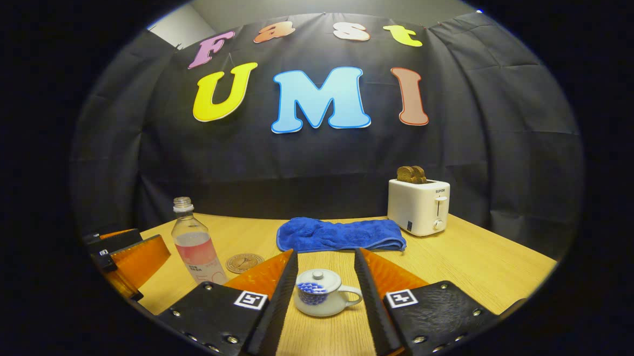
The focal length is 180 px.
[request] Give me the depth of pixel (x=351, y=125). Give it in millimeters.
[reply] about 645 mm
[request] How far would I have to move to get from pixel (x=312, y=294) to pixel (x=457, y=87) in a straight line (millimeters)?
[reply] about 1010 mm
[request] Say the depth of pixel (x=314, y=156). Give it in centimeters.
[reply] about 66.2 cm
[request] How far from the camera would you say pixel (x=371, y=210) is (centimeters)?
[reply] about 67.2 cm
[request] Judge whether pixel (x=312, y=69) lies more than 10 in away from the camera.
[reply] yes
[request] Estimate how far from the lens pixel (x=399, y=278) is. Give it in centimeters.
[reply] about 8.1 cm
